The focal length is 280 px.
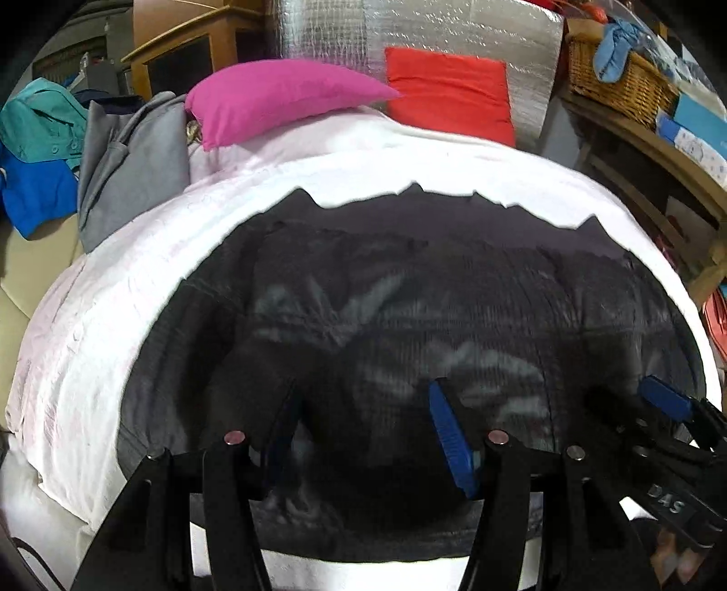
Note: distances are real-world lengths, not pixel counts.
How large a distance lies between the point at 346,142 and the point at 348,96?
9.8cm

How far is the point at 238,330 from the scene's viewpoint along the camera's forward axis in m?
0.16

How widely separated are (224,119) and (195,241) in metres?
0.23

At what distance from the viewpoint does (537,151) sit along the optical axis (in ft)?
2.61

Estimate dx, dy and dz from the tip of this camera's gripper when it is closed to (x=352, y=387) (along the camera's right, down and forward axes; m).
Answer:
(-0.005, 0.002, 0.004)

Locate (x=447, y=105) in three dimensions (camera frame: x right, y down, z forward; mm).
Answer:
(235, -576, 593)

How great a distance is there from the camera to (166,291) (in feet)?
0.76

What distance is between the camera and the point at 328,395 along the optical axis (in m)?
0.13

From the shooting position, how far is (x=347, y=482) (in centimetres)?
10.8

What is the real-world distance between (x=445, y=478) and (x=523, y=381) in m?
0.07

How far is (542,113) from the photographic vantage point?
655 millimetres

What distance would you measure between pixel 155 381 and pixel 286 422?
0.10m

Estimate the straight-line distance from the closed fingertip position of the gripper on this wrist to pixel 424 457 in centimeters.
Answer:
4.5

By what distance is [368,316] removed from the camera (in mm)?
161

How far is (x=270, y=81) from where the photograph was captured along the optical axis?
328 millimetres

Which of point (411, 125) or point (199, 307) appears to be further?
point (411, 125)

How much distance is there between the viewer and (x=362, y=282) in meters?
0.17

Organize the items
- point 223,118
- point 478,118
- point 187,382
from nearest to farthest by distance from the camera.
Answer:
point 187,382 → point 223,118 → point 478,118

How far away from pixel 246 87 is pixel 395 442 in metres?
0.52

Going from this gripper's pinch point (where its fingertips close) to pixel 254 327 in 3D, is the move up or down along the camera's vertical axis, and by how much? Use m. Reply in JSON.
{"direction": "up", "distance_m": 0.025}

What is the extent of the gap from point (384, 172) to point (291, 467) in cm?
40.7

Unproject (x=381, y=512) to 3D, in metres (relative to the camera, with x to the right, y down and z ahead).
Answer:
(0.008, 0.087, 0.098)

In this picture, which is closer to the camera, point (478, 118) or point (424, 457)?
point (424, 457)

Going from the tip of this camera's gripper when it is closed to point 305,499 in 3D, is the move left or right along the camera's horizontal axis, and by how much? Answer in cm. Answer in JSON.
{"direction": "left", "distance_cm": 2.6}

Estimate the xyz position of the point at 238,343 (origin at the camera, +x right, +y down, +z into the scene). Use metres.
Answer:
(-0.074, 0.018, 0.153)

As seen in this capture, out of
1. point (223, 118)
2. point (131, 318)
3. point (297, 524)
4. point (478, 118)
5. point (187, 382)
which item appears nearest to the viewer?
point (297, 524)

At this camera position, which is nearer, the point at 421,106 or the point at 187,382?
the point at 187,382
